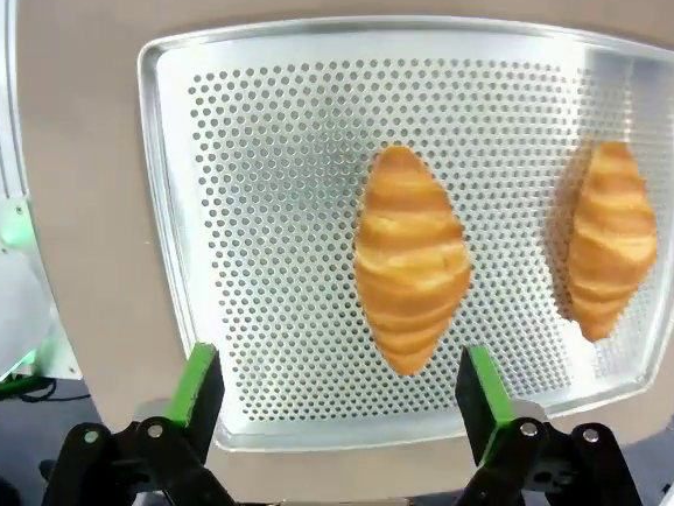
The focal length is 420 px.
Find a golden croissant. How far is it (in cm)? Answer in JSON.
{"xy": [413, 267], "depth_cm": 22.2}
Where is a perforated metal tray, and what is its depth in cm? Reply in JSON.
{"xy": [267, 118], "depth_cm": 24.3}
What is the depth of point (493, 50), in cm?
23.1
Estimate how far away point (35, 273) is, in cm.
40.1
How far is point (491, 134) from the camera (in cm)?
24.7
